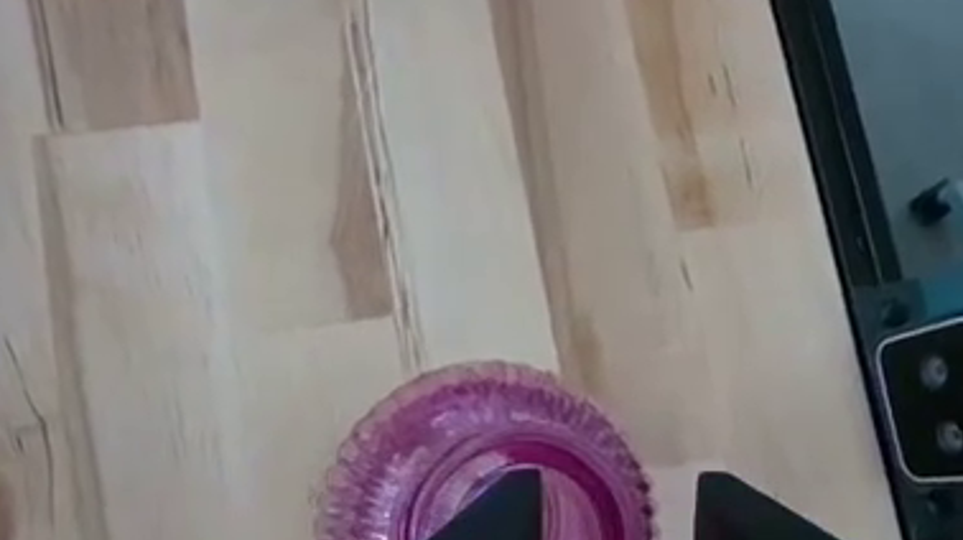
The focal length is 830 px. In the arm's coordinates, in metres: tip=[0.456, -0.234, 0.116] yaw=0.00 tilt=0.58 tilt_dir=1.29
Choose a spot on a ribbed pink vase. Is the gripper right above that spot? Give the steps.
Ribbed pink vase: at (477, 421)
Where the gripper would land: (585, 516)
Offset right in the image: about -0.018 m
Offset up in the image: about 0.017 m
Image right, in the arm's axes = (cos(yaw), sin(yaw)) = (cos(0.00), sin(0.00)) = (1.000, 0.000)
Image up, in the arm's axes = (-sin(yaw), cos(yaw)) = (0.000, 1.000)
Move = offset right * image right + offset up * image up = -0.018 * (1.000, 0.000) + 0.017 * (0.000, 1.000) = (-0.018, 0.017) m
Goal = tip + move = (0.456, -0.234) + (-0.018, 0.017) = (0.438, -0.217) m
Length of the move = sqrt((-0.018)^2 + 0.017^2) = 0.025 m
Lined up (within 0.02 m)? 0.025 >= 0.02, so no
